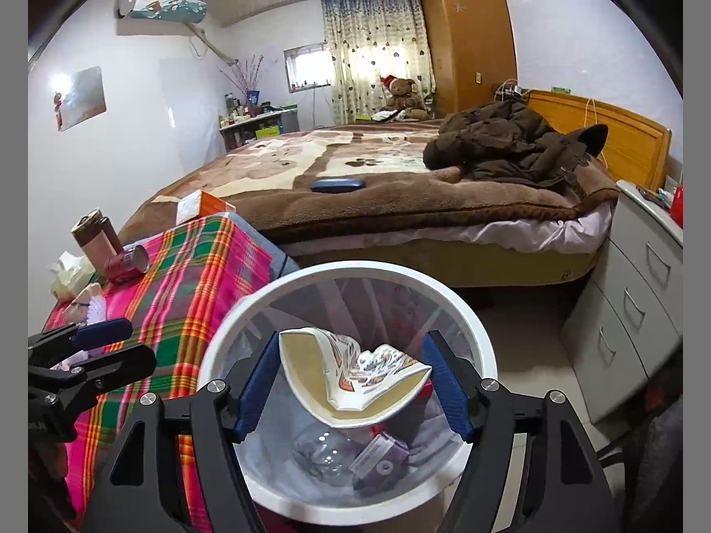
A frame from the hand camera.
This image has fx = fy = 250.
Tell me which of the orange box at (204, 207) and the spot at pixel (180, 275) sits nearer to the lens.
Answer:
the spot at pixel (180, 275)
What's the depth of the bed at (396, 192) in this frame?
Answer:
52.3 centimetres
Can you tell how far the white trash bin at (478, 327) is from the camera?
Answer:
18.3 centimetres
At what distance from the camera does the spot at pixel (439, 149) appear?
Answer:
64.9 centimetres
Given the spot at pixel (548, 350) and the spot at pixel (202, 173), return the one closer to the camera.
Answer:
the spot at pixel (548, 350)
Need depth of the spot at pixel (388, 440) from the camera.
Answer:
20.1 centimetres
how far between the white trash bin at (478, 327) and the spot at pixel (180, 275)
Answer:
36.4 centimetres
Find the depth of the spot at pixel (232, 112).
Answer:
204.6 centimetres
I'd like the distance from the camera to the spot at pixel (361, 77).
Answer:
191.5 centimetres
